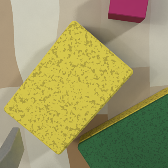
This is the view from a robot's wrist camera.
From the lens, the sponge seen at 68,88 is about 0.187 m away.
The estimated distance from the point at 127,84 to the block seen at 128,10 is 0.078 m.
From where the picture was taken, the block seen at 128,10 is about 0.177 m away.
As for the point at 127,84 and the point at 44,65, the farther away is the point at 127,84.
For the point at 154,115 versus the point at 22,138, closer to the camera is the point at 154,115.
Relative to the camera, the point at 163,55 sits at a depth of 0.210 m.
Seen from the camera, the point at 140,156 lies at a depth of 0.202 m.
